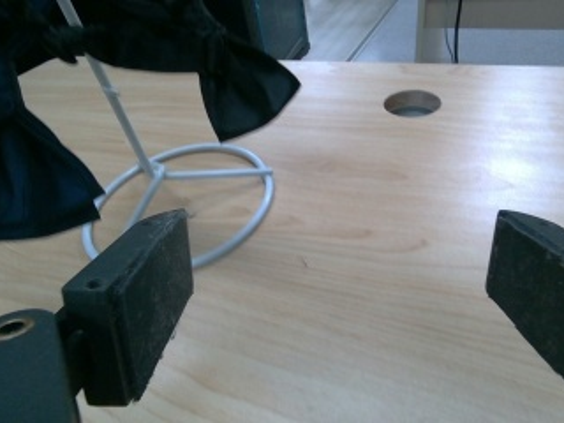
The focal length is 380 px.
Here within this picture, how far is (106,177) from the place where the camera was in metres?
0.326

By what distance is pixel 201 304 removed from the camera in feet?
0.704

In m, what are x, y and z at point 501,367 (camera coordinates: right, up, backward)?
(0.096, -0.068, -0.160)

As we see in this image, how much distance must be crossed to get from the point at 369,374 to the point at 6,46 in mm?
202

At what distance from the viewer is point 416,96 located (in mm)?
342

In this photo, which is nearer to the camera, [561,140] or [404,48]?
[561,140]

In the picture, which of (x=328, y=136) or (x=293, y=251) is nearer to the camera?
(x=293, y=251)

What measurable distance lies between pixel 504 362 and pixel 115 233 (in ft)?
0.805

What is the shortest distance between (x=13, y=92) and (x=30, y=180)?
0.117ft

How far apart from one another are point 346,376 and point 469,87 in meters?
0.283

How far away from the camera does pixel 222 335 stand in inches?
7.78

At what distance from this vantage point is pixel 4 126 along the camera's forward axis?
16.3cm

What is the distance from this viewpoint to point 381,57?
192.3cm

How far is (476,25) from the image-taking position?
120.3 centimetres

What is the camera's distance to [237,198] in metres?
0.275

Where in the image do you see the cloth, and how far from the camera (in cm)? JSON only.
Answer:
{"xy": [16, 177], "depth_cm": 16.1}

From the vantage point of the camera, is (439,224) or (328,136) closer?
(439,224)

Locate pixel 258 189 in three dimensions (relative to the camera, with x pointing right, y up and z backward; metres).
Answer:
(-0.016, 0.016, -0.278)
